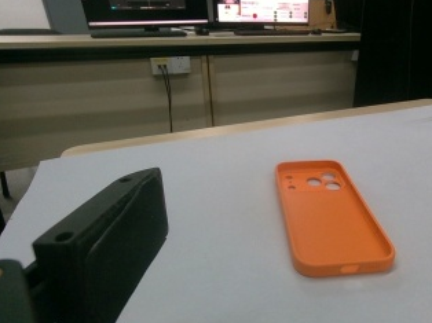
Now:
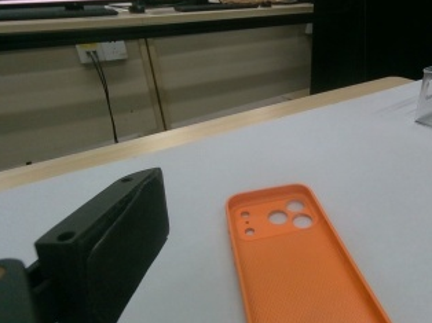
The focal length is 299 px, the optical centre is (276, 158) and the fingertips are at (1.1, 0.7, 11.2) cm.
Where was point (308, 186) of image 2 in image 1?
[340, 163]
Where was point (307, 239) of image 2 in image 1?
[335, 196]
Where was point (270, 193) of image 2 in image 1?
[309, 165]
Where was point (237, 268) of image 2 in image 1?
[282, 204]
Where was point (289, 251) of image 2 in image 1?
[321, 201]
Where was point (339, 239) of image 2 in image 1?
[360, 197]
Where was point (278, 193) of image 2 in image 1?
[316, 166]
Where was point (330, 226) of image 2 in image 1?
[355, 189]
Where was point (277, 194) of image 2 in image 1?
[315, 167]
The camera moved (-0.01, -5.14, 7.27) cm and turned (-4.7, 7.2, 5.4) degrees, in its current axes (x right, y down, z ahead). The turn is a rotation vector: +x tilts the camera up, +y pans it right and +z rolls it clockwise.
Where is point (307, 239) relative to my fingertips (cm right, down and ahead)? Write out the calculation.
Match in image 1: (335, 196)
Lens distortion: small
With the camera's turn undone = (335, 196) rotated by (4.7, -7.2, -5.4) degrees = (299, 167)
Shift in y = 167 - 239 = -72 px
Pixels from centre = 167 - 158 = 9 px
Depth = (focal length * move down - pixels from centre * move ahead) / shift = (299 * (-5.14) - 9 * 7.27) / (-72) = (-1536.86 - 65.43) / (-72) = -1602.29 / (-72) = 22.3 cm
Right of the camera = (x - centre x) * depth / focal length = (307 - 276) * 22.3 / 299 = 2.3 cm
Down from the camera = (y - centre y) * depth / focal length = (239 - 158) * 22.3 / 299 = 6.0 cm
From the fingertips = (right, down, depth) - fingertips = (2.3, 6.0, 22.3) - (1.1, 0.7, 11.2) = (1.2, 5.3, 11.1) cm
Between the fingers? no
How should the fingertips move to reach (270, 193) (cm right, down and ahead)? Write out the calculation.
Match in image 1: (309, 165)
Lens distortion: small
With the camera's turn undone = (309, 165) rotated by (4.7, -7.2, -5.4) degrees = (271, 139)
Shift in y = 139 - 193 = -54 px
Pixels from centre = 139 - 158 = -19 px
Depth = (focal length * move down - pixels from centre * move ahead) / shift = (299 * (-5.14) - (-19) * 7.27) / (-54) = (-1536.86 - (-138.13)) / (-54) = -1398.73 / (-54) = 25.9 cm
Right of the camera = (x - centre x) * depth / focal length = (270 - 276) * 25.9 / 299 = -0.5 cm
Down from the camera = (y - centre y) * depth / focal length = (193 - 158) * 25.9 / 299 = 3.0 cm
From the fingertips = (right, down, depth) - fingertips = (-0.5, 3.0, 25.9) - (1.1, 0.7, 11.2) = (-1.6, 2.3, 14.7) cm
Between the fingers? no
